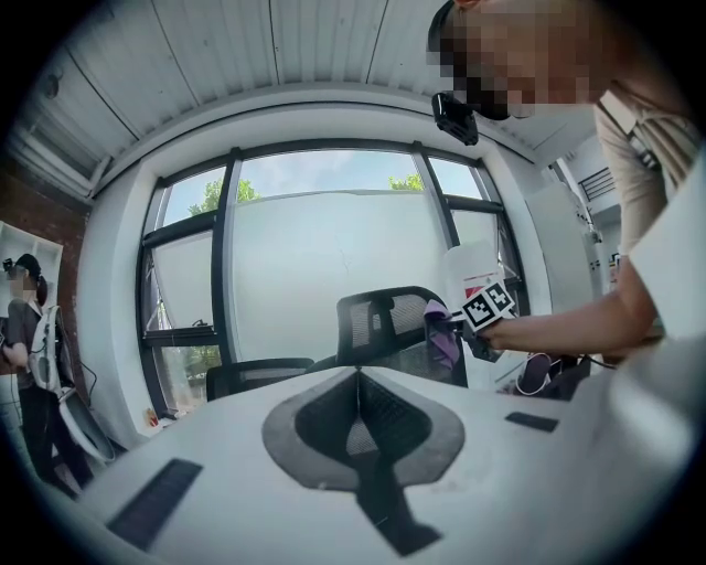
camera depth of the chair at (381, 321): 0.46 m.
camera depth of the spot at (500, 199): 1.39 m.
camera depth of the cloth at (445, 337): 0.41 m.
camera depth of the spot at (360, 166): 1.28 m.
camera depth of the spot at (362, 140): 1.26 m.
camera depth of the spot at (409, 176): 1.34 m.
